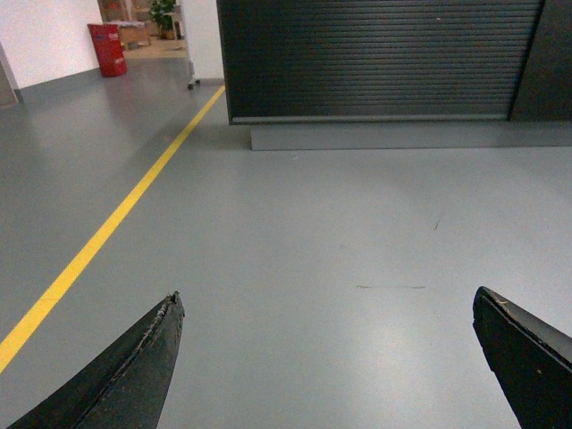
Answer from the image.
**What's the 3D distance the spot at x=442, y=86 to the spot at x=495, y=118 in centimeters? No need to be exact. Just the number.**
31

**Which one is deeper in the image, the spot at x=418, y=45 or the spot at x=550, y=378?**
spot at x=418, y=45

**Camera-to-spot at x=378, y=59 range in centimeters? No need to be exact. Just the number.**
155

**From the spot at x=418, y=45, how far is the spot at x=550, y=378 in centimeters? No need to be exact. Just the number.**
171

